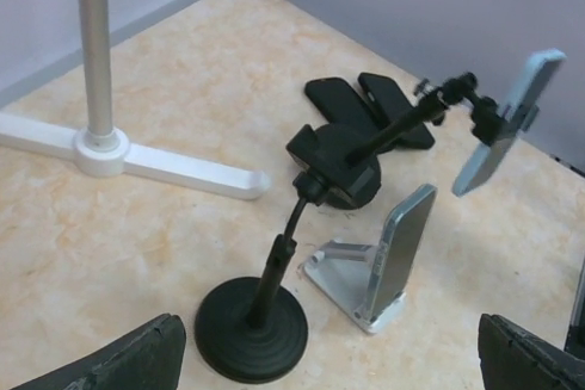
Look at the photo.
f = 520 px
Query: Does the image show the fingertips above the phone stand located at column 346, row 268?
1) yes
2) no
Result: 2
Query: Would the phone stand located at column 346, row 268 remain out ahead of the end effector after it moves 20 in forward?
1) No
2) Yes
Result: 1
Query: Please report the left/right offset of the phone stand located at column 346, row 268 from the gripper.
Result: 0.020 m to the right.
